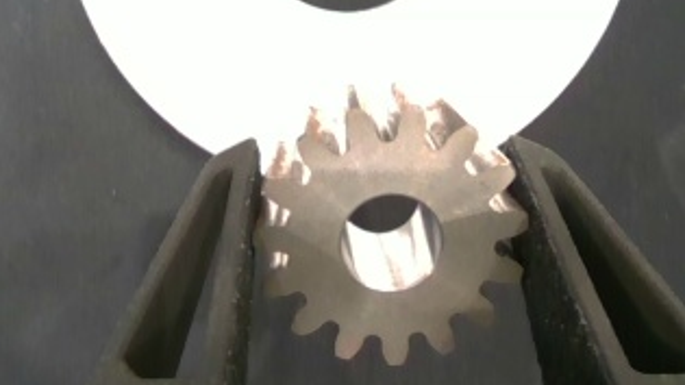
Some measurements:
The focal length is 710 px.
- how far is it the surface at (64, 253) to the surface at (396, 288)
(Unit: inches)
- 4.7 inches
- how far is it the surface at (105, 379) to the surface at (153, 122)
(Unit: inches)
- 4.7 inches
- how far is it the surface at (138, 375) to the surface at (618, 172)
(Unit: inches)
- 5.8 inches
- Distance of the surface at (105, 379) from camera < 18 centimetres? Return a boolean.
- true
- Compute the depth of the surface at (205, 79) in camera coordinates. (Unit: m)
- 0.175 metres
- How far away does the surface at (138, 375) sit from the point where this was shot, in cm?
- 7.9 centimetres
